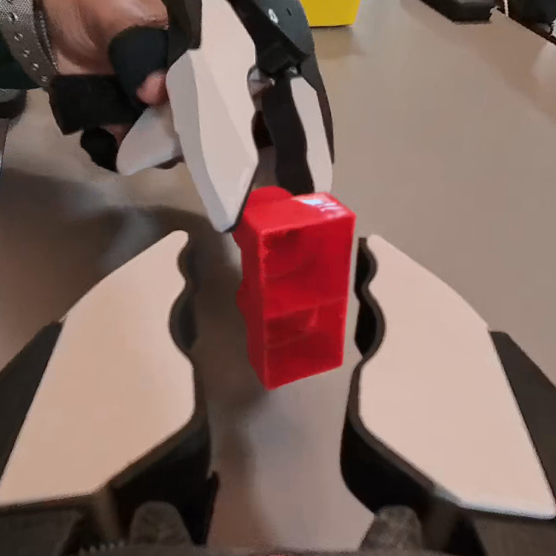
[request] Is the surface at (31, 504) nearer to the camera than the surface at (490, 40), or the other way round? Answer in a sentence.
[reply] Of the surface at (490, 40) and the surface at (31, 504), nearest the camera position is the surface at (31, 504).
[request] Does the surface at (22, 186) appear closer to the camera than the surface at (424, 53) in this picture?
[reply] yep
[request] Any idea how far the surface at (238, 178) is from the surface at (31, 504)? Answer in a sentence.
[reply] Between the surface at (238, 178) and the surface at (31, 504), the distance is 102 mm.
[request] depth of the surface at (85, 178)
Answer in a sentence.
[reply] The z-distance from the camera to the surface at (85, 178) is 298 mm.
